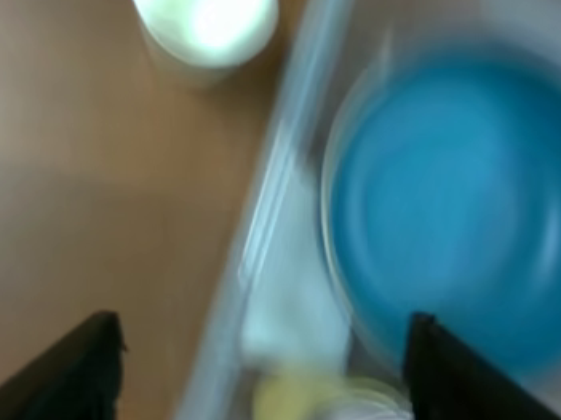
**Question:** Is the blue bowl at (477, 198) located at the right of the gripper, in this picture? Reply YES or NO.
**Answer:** YES.

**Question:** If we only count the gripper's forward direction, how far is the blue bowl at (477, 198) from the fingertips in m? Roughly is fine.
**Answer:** 0.24

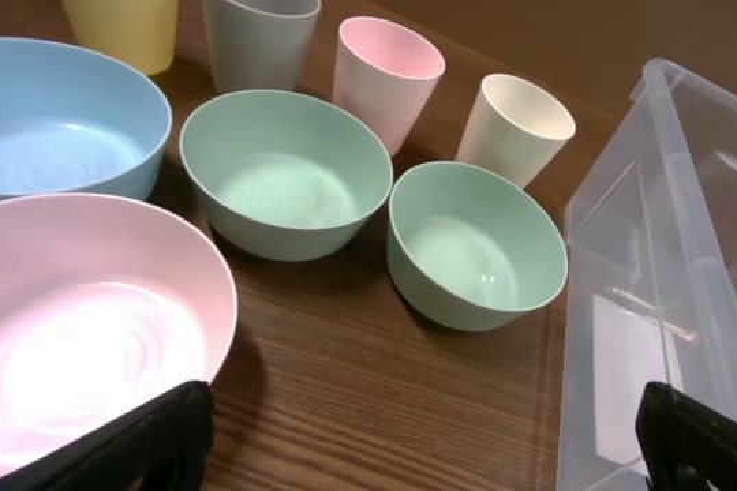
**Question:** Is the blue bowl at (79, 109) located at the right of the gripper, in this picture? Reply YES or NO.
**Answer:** NO.

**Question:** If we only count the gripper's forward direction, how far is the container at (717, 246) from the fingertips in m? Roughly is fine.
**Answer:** 0.09

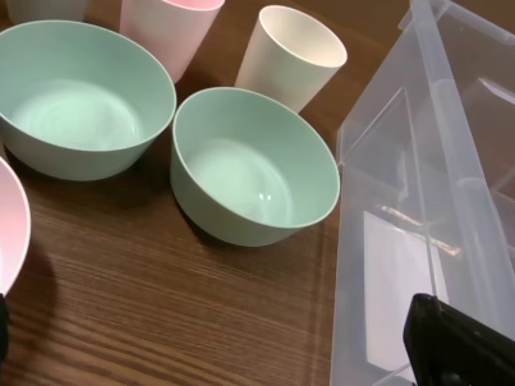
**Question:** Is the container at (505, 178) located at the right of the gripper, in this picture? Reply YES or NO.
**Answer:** YES.

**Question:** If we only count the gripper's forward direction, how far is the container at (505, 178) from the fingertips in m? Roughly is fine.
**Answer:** 0.29

